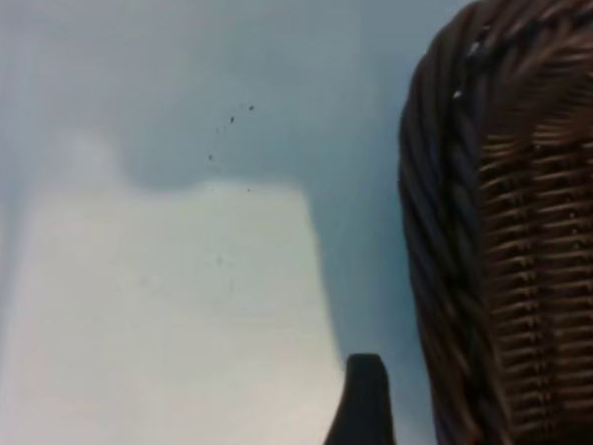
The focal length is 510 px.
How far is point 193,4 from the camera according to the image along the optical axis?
189 mm

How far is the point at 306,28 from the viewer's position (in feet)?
0.611

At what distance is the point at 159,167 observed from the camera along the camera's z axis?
0.640 feet

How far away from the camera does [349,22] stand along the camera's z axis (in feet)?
0.621

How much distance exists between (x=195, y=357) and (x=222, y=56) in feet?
0.377

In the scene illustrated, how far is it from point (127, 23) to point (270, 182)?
3.07 inches

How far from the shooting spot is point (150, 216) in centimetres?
19.7

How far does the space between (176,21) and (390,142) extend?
0.302 feet

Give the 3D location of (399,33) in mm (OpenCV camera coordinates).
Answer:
(39, -71, 193)

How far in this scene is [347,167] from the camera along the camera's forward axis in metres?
0.197

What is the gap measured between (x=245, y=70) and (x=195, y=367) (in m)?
0.115

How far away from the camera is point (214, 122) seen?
0.194m

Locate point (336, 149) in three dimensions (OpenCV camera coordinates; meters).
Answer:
(0.015, -0.028, 0.195)

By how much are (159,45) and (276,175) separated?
64mm

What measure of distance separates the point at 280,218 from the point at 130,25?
9.0 centimetres

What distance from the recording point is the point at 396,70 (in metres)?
0.195

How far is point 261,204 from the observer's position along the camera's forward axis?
0.652ft

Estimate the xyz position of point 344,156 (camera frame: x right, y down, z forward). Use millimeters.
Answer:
(18, -25, 196)
